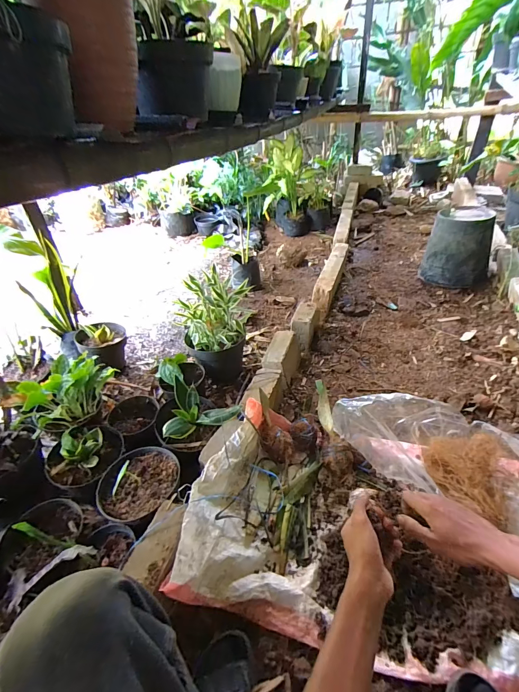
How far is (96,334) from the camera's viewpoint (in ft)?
3.911

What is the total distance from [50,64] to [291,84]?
120.0 cm

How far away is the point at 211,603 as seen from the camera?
62.3 centimetres

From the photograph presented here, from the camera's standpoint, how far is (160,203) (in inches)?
99.26

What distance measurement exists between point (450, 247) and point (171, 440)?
5.055ft

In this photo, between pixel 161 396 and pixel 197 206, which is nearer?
pixel 161 396

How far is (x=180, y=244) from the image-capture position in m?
2.444

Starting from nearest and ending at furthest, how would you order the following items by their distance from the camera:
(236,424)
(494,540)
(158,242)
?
(494,540), (236,424), (158,242)

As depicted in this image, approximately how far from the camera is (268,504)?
78.2 centimetres

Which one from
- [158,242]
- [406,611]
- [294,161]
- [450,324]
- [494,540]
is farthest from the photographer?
[158,242]

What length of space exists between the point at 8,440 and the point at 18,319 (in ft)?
1.561

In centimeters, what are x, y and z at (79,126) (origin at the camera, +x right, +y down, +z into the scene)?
(-26.0, -31.5, 47.2)

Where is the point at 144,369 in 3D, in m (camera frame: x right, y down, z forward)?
(-0.456, 0.091, 1.299)

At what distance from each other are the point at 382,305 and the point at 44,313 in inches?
56.48

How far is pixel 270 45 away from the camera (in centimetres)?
112.0

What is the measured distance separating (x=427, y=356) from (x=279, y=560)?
0.942m

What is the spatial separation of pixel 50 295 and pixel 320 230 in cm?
203.3

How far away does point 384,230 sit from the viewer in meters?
2.420

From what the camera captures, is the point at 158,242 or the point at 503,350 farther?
the point at 158,242

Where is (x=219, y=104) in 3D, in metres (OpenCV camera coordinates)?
(-0.116, -0.700, 0.950)

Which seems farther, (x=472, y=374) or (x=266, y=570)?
(x=472, y=374)

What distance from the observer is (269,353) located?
1.129 m

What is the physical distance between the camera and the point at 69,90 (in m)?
0.447
